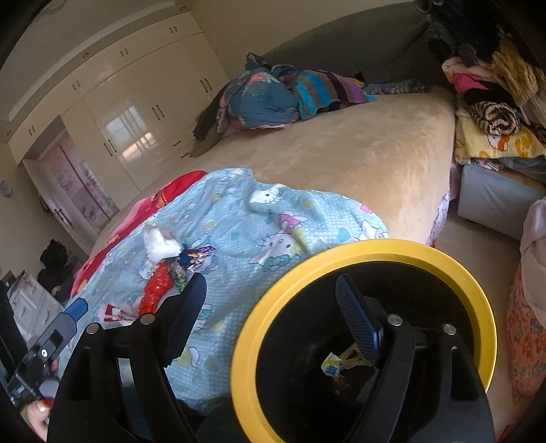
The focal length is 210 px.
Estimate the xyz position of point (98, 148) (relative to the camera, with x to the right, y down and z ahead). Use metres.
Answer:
(-2.278, -0.987, 1.923)

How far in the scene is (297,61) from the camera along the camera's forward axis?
4.591ft

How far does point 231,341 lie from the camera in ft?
0.765

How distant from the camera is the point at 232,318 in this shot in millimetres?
248

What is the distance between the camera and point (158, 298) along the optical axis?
0.326 meters

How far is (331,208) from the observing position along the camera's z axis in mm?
363

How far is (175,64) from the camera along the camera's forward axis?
2112mm

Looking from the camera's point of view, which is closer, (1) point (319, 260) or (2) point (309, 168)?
(1) point (319, 260)

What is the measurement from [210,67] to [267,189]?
314.2cm

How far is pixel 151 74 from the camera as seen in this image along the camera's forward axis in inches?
78.17

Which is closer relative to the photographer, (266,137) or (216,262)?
(216,262)

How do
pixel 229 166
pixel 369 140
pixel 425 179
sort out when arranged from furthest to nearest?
pixel 229 166 > pixel 369 140 > pixel 425 179

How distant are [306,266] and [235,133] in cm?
156.4

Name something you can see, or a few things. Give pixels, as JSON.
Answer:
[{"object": "grey box", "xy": [495, 201]}]

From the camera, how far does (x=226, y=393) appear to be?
20.3cm

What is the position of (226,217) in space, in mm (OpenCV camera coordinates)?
(-99, -12, 456)

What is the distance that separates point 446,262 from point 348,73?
1537 millimetres

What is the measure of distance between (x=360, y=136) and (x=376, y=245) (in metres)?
0.467
